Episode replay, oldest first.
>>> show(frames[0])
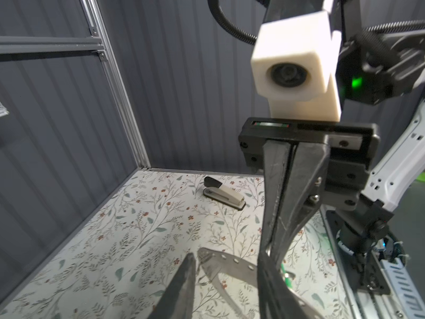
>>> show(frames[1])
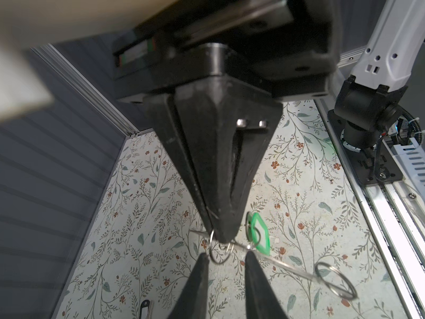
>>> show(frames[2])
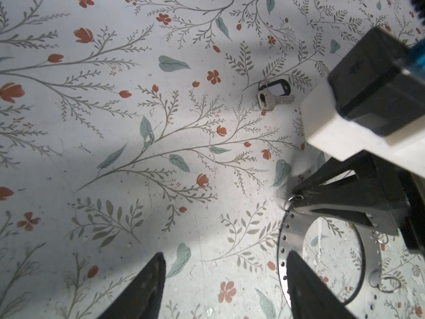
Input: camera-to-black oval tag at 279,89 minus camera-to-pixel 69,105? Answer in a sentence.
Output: From the viewpoint, the black oval tag at 279,89 is farther than pixel 69,105 by approximately 58mm.
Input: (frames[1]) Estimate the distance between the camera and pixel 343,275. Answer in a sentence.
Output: The depth at pixel 343,275 is 269mm.
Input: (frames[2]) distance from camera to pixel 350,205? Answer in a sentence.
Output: The camera is separated from pixel 350,205 by 124mm.
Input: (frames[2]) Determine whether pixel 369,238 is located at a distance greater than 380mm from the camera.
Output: no
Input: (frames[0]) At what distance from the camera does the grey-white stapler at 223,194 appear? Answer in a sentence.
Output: Along the camera's viewing axis, the grey-white stapler at 223,194 is 574mm out.
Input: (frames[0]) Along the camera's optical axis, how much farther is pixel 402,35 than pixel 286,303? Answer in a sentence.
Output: The front-to-back separation from pixel 286,303 back to pixel 402,35 is 102mm.
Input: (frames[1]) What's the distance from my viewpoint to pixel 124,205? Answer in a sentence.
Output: The estimated depth of pixel 124,205 from the camera is 565mm.
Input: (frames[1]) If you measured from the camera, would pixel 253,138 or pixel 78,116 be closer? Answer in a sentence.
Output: When pixel 253,138 and pixel 78,116 are compared by distance to the camera, the closer is pixel 253,138.
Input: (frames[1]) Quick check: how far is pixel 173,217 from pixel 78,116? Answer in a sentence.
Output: Pixel 78,116 lies at a distance from pixel 173,217 of about 487mm.
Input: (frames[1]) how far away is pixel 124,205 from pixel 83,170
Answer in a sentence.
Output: Measured point to point, pixel 83,170 and pixel 124,205 are 202mm apart.
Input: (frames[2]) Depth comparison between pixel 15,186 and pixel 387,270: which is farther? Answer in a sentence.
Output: Of pixel 15,186 and pixel 387,270, the one with the larger depth is pixel 387,270.
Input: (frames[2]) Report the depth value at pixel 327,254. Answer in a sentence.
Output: In camera coordinates, pixel 327,254 has a depth of 186mm.
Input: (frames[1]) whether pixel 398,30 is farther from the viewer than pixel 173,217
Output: no
